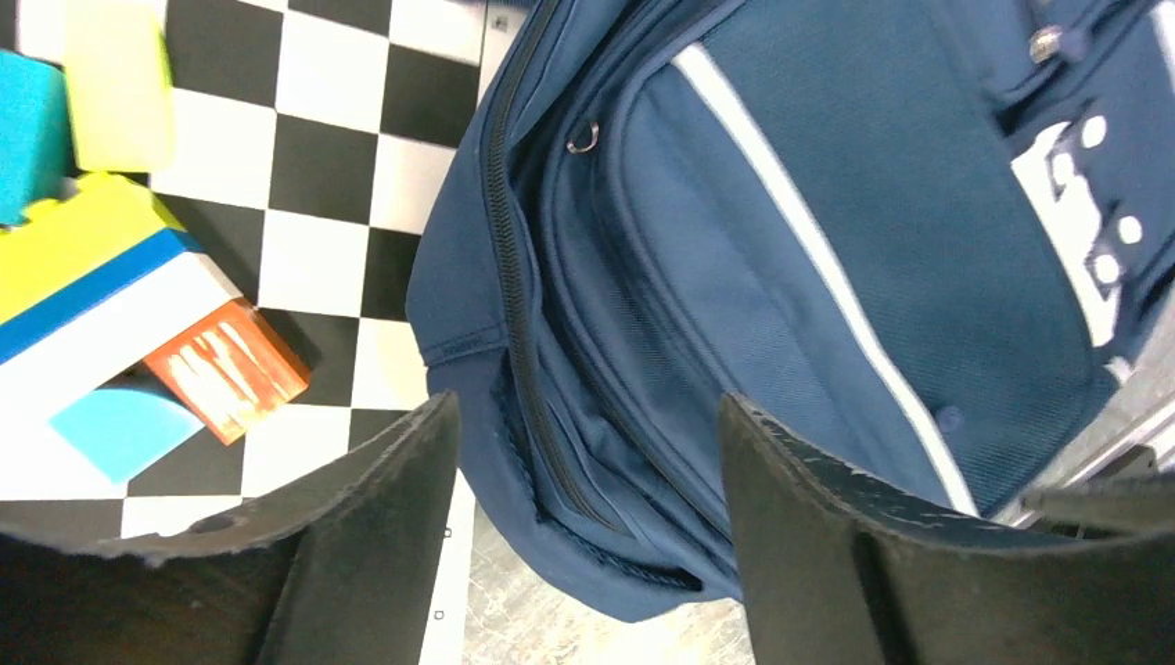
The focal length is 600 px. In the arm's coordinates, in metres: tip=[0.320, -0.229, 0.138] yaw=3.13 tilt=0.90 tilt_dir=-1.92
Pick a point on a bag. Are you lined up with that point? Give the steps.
Bag: pixel (809, 204)
Where the gripper would land if lowered vertically: (534, 386)
Offset right in the image ≈ 0.095 m
Offset up in the image ≈ 0.061 m
Image right, in the arm's axes = (cos(yaw), sin(yaw)) = (cos(3.13), sin(3.13)) = (-1.000, 0.012)
Image up, in the arm's axes = (-sin(yaw), cos(yaw)) = (-0.012, -1.000)
Move = offset right × image right + offset up × image up = 0.095 × (-1.000, 0.012) + 0.061 × (-0.012, -1.000) = (-0.096, -0.060) m
Goal = tip + move = (0.320, -0.229) + (-0.096, -0.060) = (0.224, -0.289) m
Length of the move = √((-0.096)² + (-0.060)²) = 0.113 m
Lined up (within 0.02 m)? 0.113 ≥ 0.02, so no
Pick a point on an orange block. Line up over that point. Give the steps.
Orange block: pixel (234, 373)
Where the gripper would land if lowered vertically: (534, 386)
Offset right in the image ≈ -0.090 m
Offset up in the image ≈ 0.003 m
Image right, in the arm's axes = (cos(yaw), sin(yaw)) = (cos(3.13), sin(3.13)) = (-1.000, 0.012)
Image up, in the arm's axes = (-sin(yaw), cos(yaw)) = (-0.012, -1.000)
Move = offset right × image right + offset up × image up = -0.090 × (-1.000, 0.012) + 0.003 × (-0.012, -1.000) = (0.090, -0.004) m
Goal = tip + move = (0.320, -0.229) + (0.090, -0.004) = (0.410, -0.233) m
Length of the move = √(0.090² + (-0.004)²) = 0.090 m
Lined up before moving (within 0.02 m)? 0.090 ≥ 0.02, so no
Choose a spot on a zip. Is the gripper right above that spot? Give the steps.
Zip: pixel (511, 82)
Where the gripper would land if lowered vertically: (534, 386)
Offset right in the image ≈ -0.006 m
Offset up in the image ≈ 0.095 m
Image right, in the arm's axes = (cos(yaw), sin(yaw)) = (cos(3.13), sin(3.13)) = (-1.000, 0.012)
Image up, in the arm's axes = (-sin(yaw), cos(yaw)) = (-0.012, -1.000)
Move = offset right × image right + offset up × image up = -0.006 × (-1.000, 0.012) + 0.095 × (-0.012, -1.000) = (0.005, -0.095) m
Goal = tip + move = (0.320, -0.229) + (0.005, -0.095) = (0.325, -0.324) m
Length of the move = √(0.005² + (-0.095)²) = 0.095 m
Lined up (within 0.02 m)? 0.095 ≥ 0.02, so no
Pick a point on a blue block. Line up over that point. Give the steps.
Blue block: pixel (35, 114)
Where the gripper would land if lowered vertically: (534, 386)
Offset right in the image ≈ -0.139 m
Offset up in the image ≈ 0.083 m
Image right, in the arm's axes = (cos(yaw), sin(yaw)) = (cos(3.13), sin(3.13)) = (-1.000, 0.012)
Image up, in the arm's axes = (-sin(yaw), cos(yaw)) = (-0.012, -1.000)
Move = offset right × image right + offset up × image up = -0.139 × (-1.000, 0.012) + 0.083 × (-0.012, -1.000) = (0.138, -0.085) m
Goal = tip + move = (0.320, -0.229) + (0.138, -0.085) = (0.458, -0.314) m
Length of the move = √(0.138² + (-0.085)²) = 0.162 m
Lined up before moving (within 0.02 m)? 0.162 ≥ 0.02, so no
